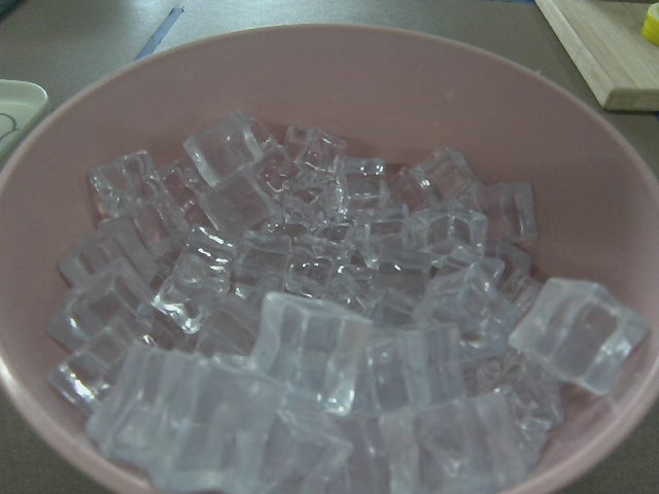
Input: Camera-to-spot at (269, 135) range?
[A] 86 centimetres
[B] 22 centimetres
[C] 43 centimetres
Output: B
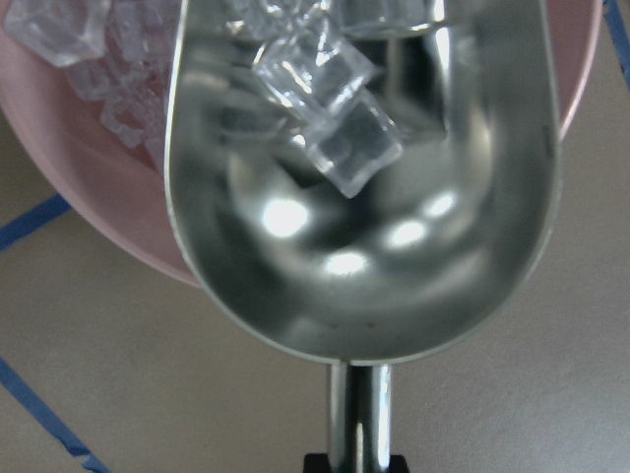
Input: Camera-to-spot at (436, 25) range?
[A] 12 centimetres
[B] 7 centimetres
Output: A
